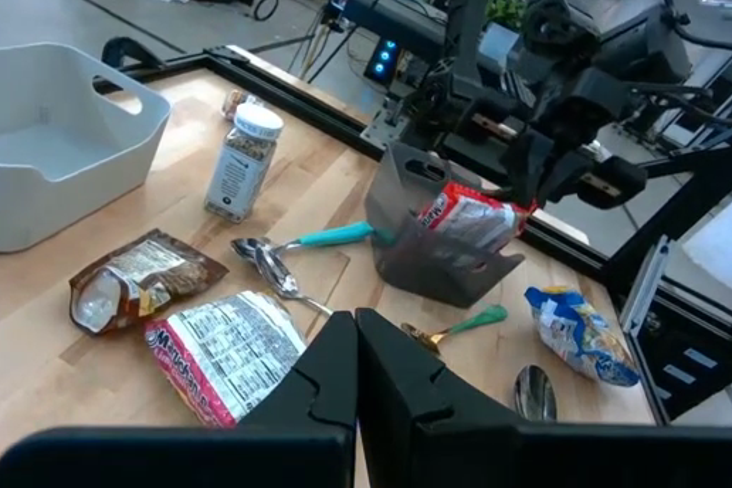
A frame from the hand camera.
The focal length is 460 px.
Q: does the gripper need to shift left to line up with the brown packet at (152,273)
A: Yep.
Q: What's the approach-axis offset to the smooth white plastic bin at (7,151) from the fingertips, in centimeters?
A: Around 31.7 cm to go.
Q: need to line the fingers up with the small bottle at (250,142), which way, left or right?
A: Pretty sure it's left.
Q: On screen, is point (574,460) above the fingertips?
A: Nope.
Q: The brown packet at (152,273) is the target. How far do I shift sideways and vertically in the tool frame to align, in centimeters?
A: The gripper should go 13.0 cm left and 8.2 cm down.
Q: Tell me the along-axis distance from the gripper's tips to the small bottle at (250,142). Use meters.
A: 0.322 m.
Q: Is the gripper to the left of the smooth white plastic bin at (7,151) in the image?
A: Nope.
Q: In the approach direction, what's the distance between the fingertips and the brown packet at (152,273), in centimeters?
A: Around 22.6 cm forward.
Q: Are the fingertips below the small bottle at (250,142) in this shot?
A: Yep.
